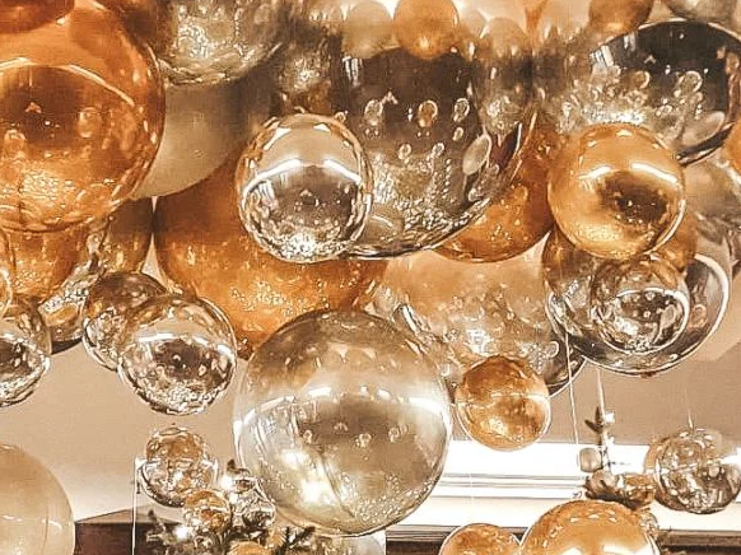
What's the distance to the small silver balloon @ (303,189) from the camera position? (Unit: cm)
Its depth is about 231.9 cm.
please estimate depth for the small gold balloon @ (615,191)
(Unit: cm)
It's 250.9 cm away.
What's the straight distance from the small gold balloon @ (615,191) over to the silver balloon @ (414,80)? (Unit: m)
That's roughly 0.346 m.
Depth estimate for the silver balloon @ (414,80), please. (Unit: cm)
Estimated at 257.9 cm.
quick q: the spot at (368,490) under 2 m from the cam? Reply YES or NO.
NO
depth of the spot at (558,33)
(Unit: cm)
Its depth is about 272.2 cm.
